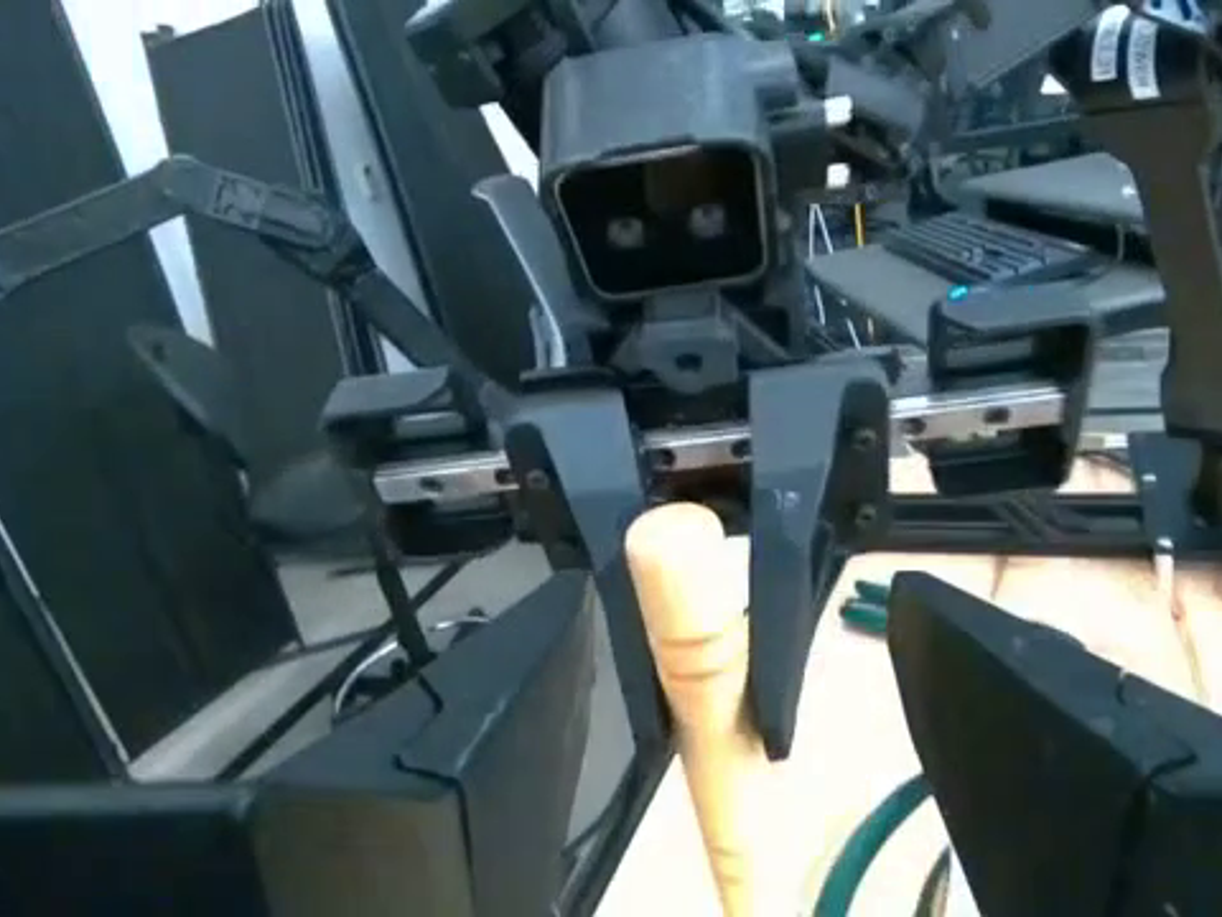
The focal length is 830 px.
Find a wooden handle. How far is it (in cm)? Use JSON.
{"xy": [681, 551], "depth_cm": 14.0}
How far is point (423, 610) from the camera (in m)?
2.438
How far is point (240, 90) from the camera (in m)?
2.558
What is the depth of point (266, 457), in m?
1.732
